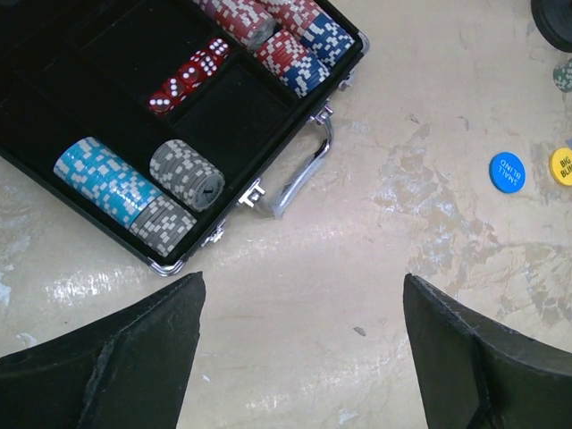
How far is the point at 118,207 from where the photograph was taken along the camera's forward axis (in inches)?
11.71

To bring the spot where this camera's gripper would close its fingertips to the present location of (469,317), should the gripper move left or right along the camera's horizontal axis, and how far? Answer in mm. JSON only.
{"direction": "right", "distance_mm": 40}

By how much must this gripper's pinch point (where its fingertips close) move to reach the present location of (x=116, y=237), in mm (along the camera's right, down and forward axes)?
(-135, -8, 158)

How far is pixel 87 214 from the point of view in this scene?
0.30 meters

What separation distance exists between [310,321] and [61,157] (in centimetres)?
24.3

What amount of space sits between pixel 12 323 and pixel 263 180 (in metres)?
0.23

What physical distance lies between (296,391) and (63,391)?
313 mm

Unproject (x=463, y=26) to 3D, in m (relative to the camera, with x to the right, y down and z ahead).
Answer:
(0.221, -0.235, 0.458)

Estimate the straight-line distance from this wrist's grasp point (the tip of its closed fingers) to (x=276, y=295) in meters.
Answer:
0.22

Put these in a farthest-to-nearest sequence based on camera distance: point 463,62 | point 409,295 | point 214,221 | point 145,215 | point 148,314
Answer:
point 463,62 → point 214,221 → point 145,215 → point 409,295 → point 148,314

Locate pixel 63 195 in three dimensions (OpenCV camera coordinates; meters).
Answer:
(-0.163, -0.014, 0.299)

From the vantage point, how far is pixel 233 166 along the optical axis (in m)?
0.36

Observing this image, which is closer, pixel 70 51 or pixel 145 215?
pixel 145 215

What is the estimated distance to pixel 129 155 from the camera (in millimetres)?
329

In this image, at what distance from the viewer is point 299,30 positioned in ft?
1.18

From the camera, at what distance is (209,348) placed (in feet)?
1.11

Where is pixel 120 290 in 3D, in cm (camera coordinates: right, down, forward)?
(-13.6, 6.3, 33.1)

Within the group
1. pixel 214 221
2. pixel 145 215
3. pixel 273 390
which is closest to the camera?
pixel 145 215

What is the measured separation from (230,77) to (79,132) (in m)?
0.14

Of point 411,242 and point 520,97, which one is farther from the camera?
point 520,97

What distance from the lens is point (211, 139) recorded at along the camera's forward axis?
355 millimetres

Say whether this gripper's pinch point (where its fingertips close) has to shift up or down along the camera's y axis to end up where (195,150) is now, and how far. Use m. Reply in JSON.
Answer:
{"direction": "up", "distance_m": 0.079}

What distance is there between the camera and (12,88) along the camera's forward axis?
1.055ft

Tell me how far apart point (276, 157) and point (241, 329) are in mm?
156

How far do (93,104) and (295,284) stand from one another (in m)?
0.23

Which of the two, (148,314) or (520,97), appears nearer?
(148,314)

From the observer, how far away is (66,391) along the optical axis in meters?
0.07
